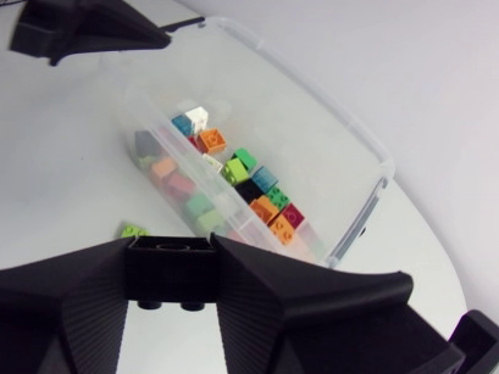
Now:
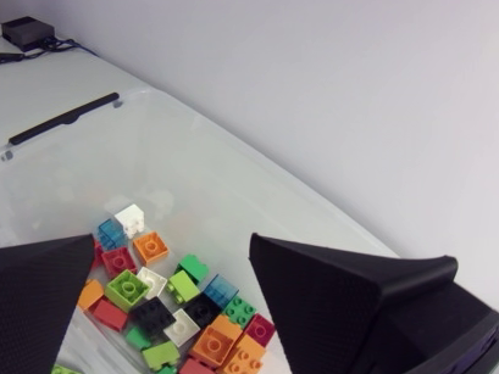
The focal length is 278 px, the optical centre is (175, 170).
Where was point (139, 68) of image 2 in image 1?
[199, 6]
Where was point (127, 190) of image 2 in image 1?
[196, 96]
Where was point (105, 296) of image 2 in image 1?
[177, 169]
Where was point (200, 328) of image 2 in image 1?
[247, 202]
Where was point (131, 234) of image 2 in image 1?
[196, 129]
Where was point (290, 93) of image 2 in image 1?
[330, 40]
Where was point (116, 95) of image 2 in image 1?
[202, 19]
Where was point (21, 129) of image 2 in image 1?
hidden
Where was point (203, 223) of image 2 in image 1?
[255, 123]
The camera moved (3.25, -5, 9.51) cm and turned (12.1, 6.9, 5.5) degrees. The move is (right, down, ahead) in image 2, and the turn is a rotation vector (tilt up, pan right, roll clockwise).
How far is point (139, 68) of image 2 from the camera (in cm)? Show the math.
Match in image 1: (199, 6)
Lens distortion: too large to triangulate
Depth by eye ≈ 64.3 cm
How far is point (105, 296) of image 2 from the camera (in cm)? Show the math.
Match in image 1: (177, 169)
Lens distortion: too large to triangulate
Depth by eye ≈ 25.5 cm
